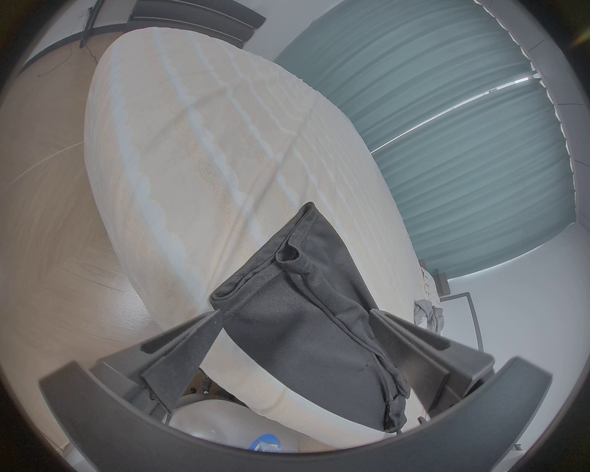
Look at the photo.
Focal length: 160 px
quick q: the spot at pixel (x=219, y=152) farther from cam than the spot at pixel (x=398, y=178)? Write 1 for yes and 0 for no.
0
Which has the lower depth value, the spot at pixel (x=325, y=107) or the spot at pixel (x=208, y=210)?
the spot at pixel (x=208, y=210)
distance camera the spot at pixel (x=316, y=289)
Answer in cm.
15.1 cm
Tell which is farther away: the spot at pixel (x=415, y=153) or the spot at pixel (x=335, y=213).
the spot at pixel (x=415, y=153)
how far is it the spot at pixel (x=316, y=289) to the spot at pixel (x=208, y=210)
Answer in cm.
12.2 cm
